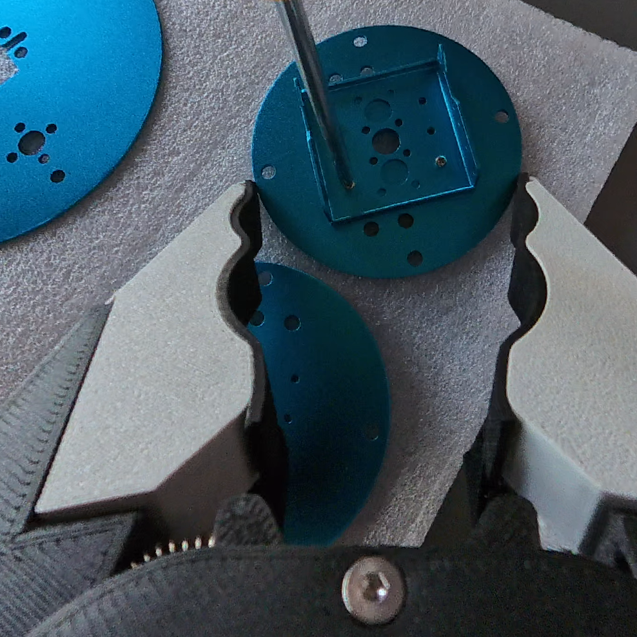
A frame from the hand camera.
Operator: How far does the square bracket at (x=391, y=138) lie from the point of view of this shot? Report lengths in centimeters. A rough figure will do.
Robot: about 15 centimeters
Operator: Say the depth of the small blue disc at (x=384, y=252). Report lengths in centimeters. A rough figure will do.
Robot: about 14 centimeters
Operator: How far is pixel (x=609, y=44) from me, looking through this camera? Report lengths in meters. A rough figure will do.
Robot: about 0.14 meters
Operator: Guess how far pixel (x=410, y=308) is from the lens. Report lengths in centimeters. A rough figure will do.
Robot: about 15 centimeters
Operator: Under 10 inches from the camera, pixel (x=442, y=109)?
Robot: yes
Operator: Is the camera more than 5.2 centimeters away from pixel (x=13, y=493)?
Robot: yes
